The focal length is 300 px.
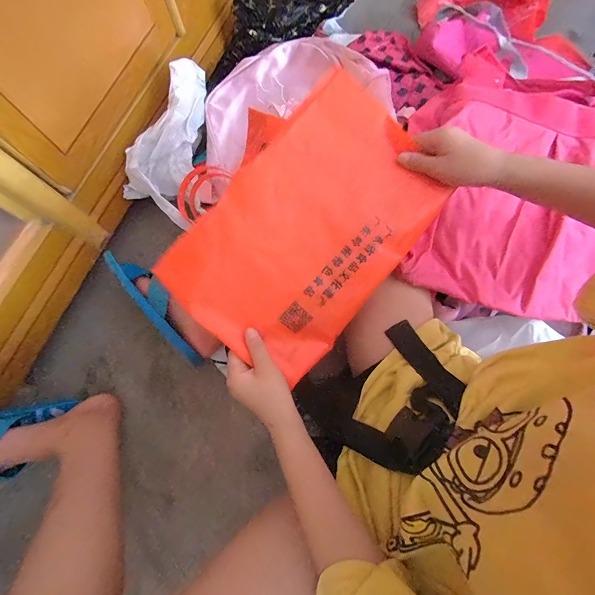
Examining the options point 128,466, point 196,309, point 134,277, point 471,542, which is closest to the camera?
point 471,542

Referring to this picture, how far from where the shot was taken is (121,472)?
1.306 feet

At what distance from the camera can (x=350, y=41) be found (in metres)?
0.54

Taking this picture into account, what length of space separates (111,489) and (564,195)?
597 mm

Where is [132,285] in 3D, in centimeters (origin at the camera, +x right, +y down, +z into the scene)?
(-25.0, -1.8, 46.0)

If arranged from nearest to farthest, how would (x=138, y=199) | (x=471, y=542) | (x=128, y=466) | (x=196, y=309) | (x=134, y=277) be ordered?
(x=471, y=542) → (x=196, y=309) → (x=128, y=466) → (x=134, y=277) → (x=138, y=199)

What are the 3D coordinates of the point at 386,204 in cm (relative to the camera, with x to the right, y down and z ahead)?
(9.9, -10.3, 33.8)

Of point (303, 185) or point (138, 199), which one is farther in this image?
point (138, 199)

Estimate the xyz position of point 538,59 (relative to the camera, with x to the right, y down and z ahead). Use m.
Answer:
(0.447, -0.442, 0.567)

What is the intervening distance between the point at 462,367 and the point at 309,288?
206 millimetres

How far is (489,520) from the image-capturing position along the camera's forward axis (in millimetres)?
188

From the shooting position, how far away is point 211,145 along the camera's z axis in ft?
1.85

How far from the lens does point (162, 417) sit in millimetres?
481

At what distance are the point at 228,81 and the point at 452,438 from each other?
26.10 inches

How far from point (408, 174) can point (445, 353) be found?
0.22 m

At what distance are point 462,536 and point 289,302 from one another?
23.4cm

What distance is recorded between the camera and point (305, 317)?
33.8 cm

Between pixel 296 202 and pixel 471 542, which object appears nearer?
pixel 471 542

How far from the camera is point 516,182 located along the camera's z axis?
0.995ft

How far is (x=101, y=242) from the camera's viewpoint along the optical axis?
1.650 ft

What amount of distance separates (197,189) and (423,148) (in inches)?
15.37

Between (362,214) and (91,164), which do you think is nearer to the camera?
(362,214)

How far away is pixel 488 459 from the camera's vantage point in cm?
22.5
